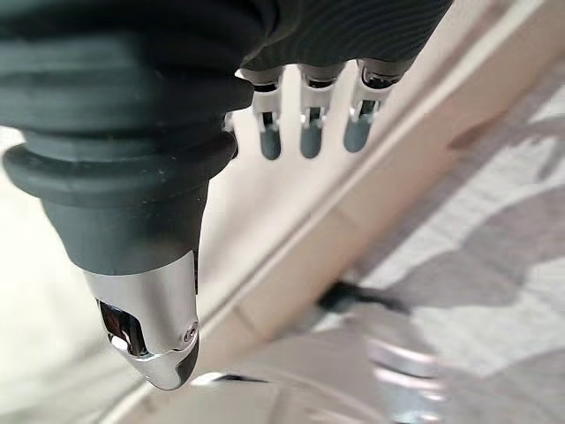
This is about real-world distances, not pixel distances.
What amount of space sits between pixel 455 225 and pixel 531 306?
0.198 meters

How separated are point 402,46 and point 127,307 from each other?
11.9 cm

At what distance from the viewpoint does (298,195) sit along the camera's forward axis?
332 mm

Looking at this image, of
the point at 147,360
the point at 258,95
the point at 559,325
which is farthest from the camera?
the point at 559,325

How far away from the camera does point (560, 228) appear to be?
532 millimetres

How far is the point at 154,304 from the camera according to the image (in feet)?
0.219

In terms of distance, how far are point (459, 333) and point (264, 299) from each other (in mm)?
414

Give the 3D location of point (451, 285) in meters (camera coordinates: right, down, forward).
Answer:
(0.368, 0.122, 0.564)

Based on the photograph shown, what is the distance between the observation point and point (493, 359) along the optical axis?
1.728ft

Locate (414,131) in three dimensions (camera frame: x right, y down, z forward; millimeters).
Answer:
(200, -130, 386)

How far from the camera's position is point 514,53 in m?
0.374

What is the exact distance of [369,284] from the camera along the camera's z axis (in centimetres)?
60.4

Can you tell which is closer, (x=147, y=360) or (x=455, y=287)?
(x=147, y=360)

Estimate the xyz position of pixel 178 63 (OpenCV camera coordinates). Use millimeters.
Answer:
(-14, -26, 45)

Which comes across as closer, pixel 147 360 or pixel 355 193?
pixel 147 360

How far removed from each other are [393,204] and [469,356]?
37.4cm

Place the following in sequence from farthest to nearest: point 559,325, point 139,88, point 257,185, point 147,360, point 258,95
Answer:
point 559,325
point 257,185
point 258,95
point 147,360
point 139,88

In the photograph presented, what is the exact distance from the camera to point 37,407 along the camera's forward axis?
1.060ft

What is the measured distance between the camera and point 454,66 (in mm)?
362

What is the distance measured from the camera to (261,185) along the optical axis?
30.4 cm

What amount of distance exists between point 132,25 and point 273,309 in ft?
1.369

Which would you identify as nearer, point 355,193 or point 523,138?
point 355,193

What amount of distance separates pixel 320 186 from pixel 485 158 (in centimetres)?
46.5
